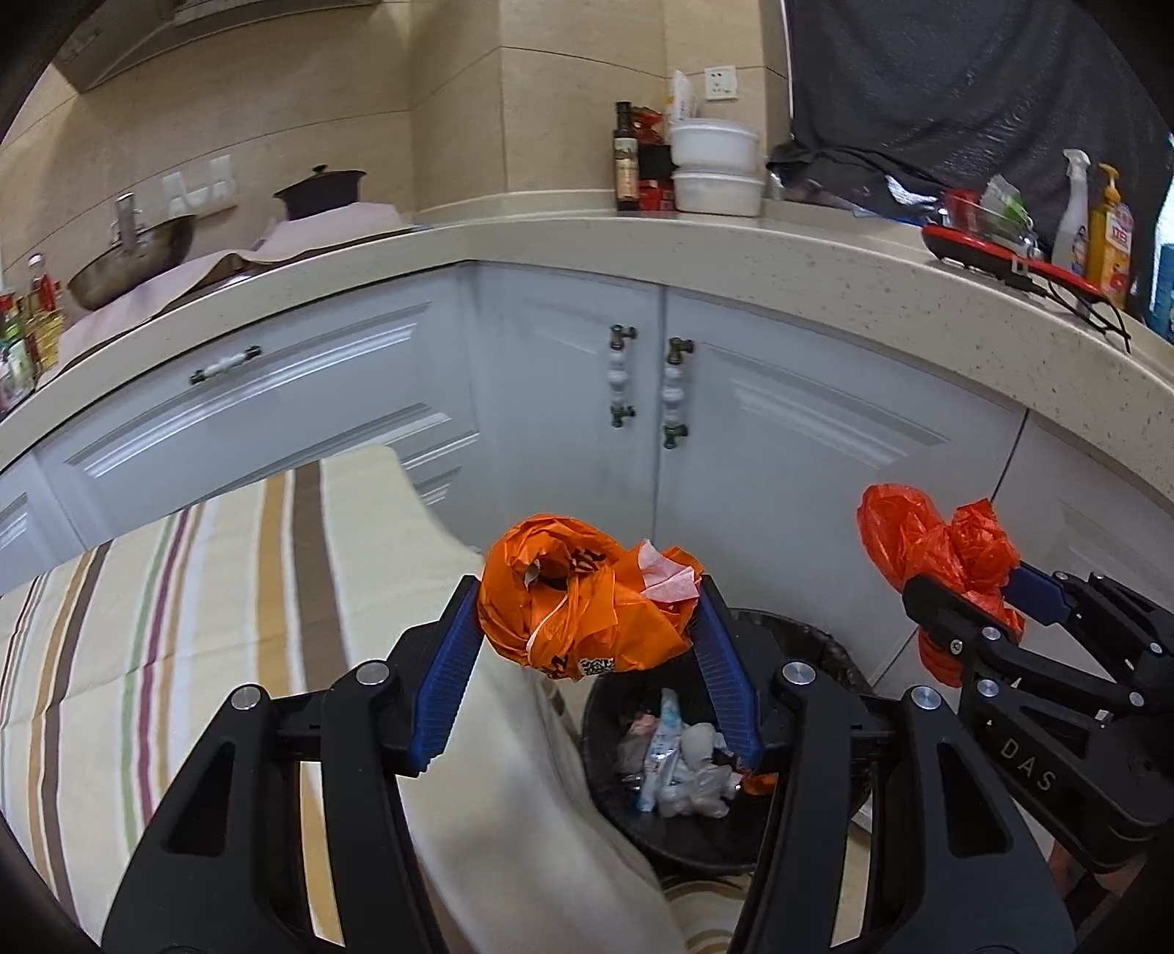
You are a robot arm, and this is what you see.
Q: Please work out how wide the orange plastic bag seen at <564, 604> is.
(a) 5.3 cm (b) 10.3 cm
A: a
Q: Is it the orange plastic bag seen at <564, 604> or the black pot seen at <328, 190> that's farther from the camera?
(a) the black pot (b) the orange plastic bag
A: a
